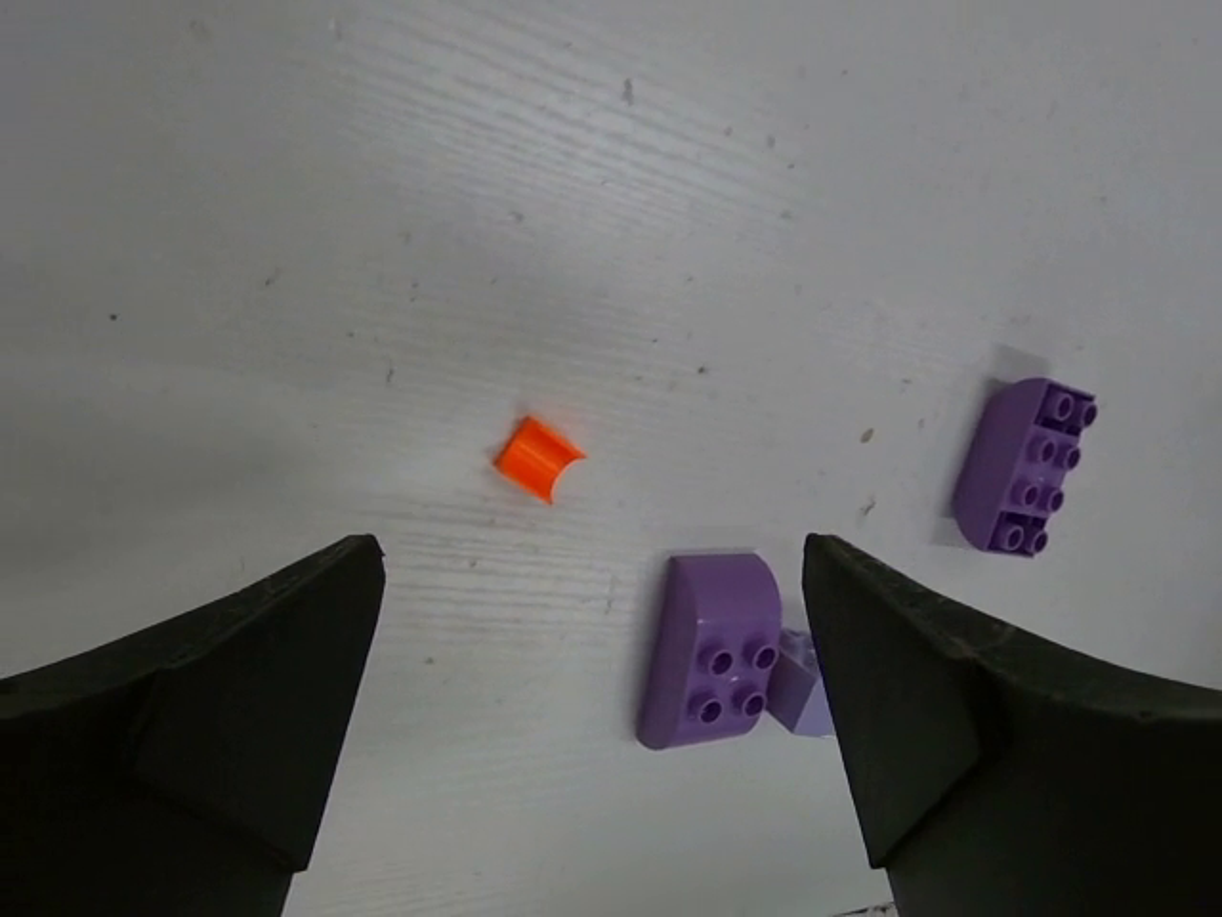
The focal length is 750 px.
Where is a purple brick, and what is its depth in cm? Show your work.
Location: (718, 629)
Opposite edges: (697, 741), (733, 554)
Size in pixels = sqrt((733 - 697)^2 + (741 - 554)^2) = 190 px
Real size: about 5.7 cm
Distance from the camera = focal length * real size / size in pixels = 750 * 5.7 / 190 = 22.5 cm
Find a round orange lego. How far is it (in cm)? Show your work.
Location: (537, 453)
Opposite edges: (522, 485), (556, 434)
Size in pixels = sqrt((556 - 522)^2 + (485 - 434)^2) = 61 px
Real size: about 1.5 cm
Distance from the camera = focal length * real size / size in pixels = 750 * 1.5 / 61 = 18.4 cm
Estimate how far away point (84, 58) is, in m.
0.130
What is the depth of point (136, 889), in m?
0.077
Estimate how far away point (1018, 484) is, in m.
0.257
